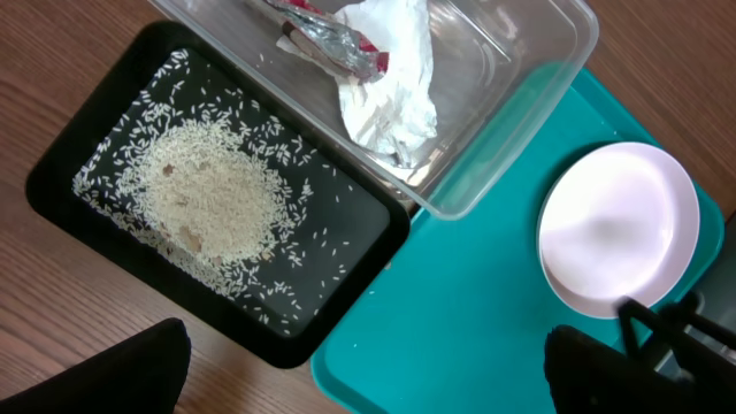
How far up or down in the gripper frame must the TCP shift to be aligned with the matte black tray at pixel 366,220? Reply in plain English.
For the arm to point straight at the matte black tray at pixel 366,220, its up/down shift in the gripper's frame is 99 mm down.
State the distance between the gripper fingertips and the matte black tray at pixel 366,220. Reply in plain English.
Distance from the claw tips to the matte black tray at pixel 366,220 is estimated at 271 mm.
